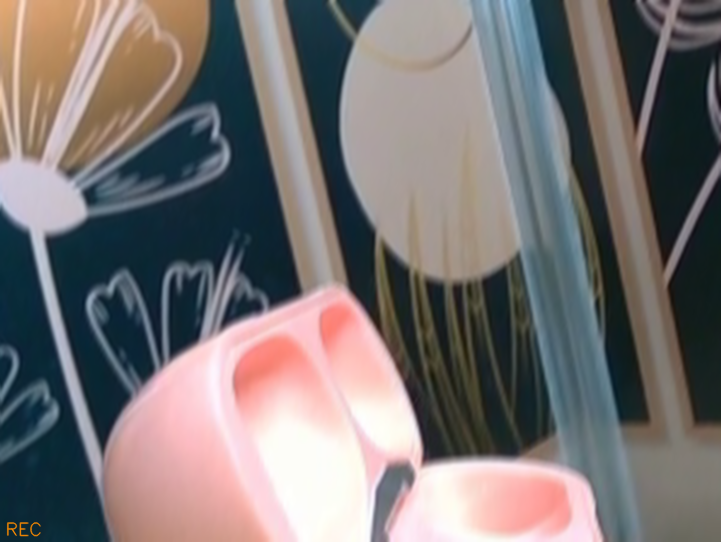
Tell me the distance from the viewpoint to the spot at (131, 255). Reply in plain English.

The camera sees the spot at (131, 255) at a depth of 60.7 cm.

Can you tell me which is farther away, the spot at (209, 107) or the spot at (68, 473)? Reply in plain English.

From the camera's viewpoint, the farther of the spot at (209, 107) and the spot at (68, 473) is the spot at (209, 107).

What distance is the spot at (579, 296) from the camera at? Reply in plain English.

The photo places the spot at (579, 296) at a depth of 85.6 cm.

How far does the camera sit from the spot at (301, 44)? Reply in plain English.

The camera sees the spot at (301, 44) at a depth of 71.1 cm.

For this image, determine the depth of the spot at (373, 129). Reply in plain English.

The distance between the camera and the spot at (373, 129) comes out to 75.3 cm.

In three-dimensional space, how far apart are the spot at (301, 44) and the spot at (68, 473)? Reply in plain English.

Measured in 3D, the distance from the spot at (301, 44) to the spot at (68, 473) is 33.9 cm.

